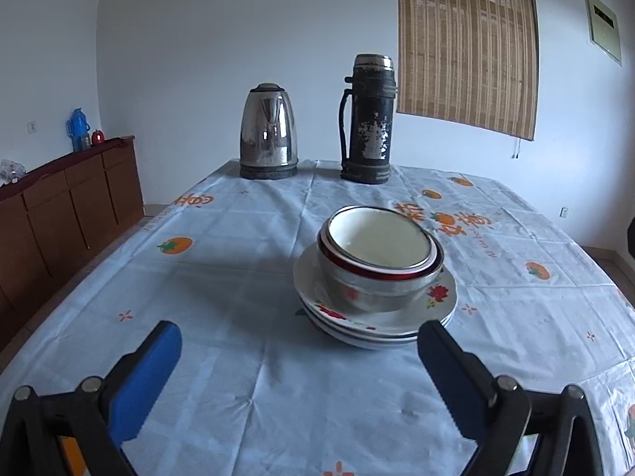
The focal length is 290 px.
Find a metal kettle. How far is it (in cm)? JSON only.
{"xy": [269, 132], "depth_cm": 68.4}
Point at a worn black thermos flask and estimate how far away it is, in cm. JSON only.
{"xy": [369, 121], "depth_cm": 63.0}
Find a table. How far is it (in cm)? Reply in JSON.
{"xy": [212, 295], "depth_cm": 32.5}
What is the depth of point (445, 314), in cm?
23.9
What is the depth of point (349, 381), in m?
0.225
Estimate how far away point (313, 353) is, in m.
0.254
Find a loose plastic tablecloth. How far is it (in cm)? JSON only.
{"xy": [516, 304], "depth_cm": 29.7}
